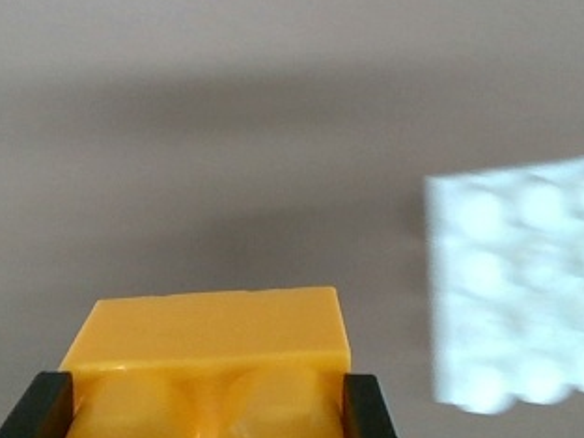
estimated 3D distance, the yellow block seen at (208,409) to point (366,92): 22 cm
line length point (396,10) to point (321,289): 19 cm
point (366,92) depth beyond the yellow block seen at (208,409): 19 cm
distance camera to point (381,25): 34 cm
